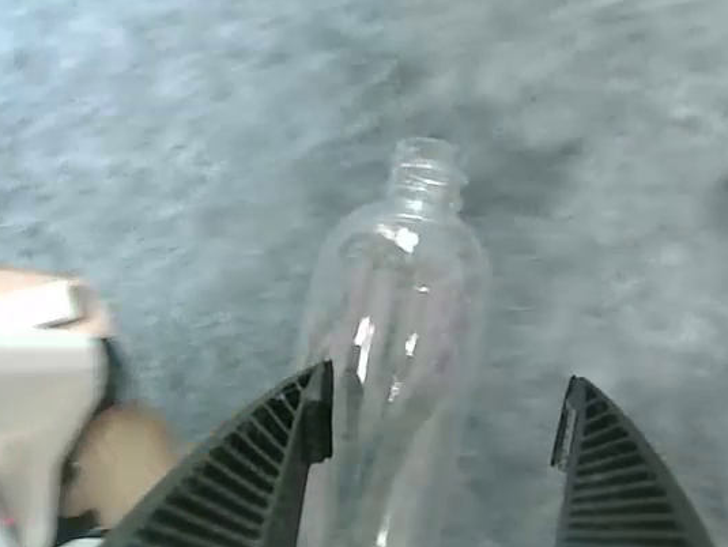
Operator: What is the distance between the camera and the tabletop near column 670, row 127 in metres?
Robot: 0.168 m
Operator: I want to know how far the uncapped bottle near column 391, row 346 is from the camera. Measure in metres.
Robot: 0.163 m
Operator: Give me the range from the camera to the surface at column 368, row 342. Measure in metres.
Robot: 0.164 m
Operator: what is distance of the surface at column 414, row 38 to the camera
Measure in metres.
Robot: 0.182 m
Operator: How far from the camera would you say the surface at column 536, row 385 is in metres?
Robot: 0.162 m
